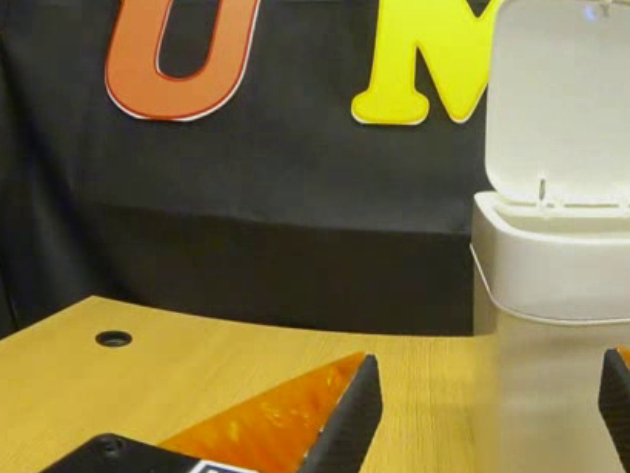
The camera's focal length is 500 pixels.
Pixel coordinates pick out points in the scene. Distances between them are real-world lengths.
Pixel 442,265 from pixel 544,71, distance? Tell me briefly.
They're about 357 mm apart.
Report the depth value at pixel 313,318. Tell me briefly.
Approximately 678 mm.
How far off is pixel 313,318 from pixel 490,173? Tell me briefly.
That's roughly 402 mm.
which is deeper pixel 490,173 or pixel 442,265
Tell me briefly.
I'd go with pixel 442,265.
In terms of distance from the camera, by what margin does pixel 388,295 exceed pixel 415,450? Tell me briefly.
253 mm farther.
